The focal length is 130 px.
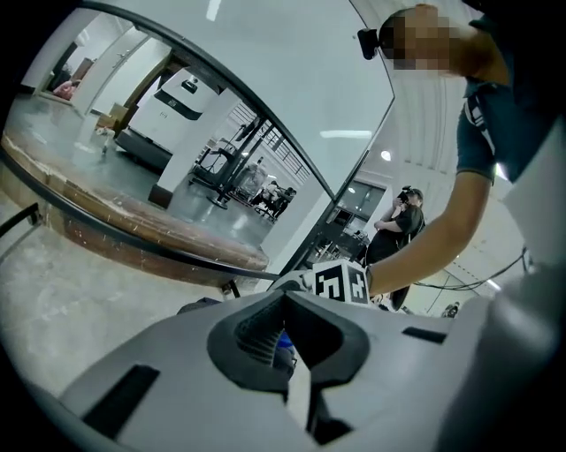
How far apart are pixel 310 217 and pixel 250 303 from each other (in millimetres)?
888

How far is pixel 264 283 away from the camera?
3.323 feet

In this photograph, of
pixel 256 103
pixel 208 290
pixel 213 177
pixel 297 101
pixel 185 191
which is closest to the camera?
pixel 256 103

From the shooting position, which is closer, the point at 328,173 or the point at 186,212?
the point at 328,173

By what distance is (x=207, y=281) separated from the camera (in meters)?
0.730

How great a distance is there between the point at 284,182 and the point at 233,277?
3.790m

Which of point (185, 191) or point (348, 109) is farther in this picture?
point (185, 191)

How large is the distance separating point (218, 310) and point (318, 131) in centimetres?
48.3

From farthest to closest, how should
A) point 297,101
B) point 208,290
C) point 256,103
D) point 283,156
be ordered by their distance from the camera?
point 283,156 > point 208,290 > point 297,101 > point 256,103

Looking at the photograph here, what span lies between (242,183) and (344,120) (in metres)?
3.063

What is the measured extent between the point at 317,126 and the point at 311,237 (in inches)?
16.64

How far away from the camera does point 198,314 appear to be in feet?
0.201

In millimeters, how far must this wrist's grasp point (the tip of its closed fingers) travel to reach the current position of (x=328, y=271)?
95

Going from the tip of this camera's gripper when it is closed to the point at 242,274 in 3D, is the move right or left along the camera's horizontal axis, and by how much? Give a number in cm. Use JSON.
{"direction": "left", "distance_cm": 15.2}

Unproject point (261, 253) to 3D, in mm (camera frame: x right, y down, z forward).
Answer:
(-166, 219, 1017)

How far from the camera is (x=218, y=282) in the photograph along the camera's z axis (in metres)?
0.783

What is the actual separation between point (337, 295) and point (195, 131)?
88.8 cm

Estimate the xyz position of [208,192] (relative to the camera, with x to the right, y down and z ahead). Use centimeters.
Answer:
(-99.5, -44.1, 162.9)

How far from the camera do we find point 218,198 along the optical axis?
5.255 feet

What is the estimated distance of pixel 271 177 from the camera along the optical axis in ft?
12.682

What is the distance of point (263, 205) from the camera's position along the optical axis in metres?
3.826

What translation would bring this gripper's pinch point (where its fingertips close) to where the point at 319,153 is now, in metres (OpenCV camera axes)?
(0.115, -0.296, 0.294)

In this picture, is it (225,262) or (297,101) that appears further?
(225,262)

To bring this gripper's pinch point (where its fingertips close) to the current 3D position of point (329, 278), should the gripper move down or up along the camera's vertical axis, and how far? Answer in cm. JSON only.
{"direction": "down", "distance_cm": 2.2}

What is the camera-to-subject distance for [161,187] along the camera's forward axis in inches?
22.19

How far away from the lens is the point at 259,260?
3.005ft

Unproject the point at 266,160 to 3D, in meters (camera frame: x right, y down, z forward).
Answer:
(-0.457, -1.877, 3.578)
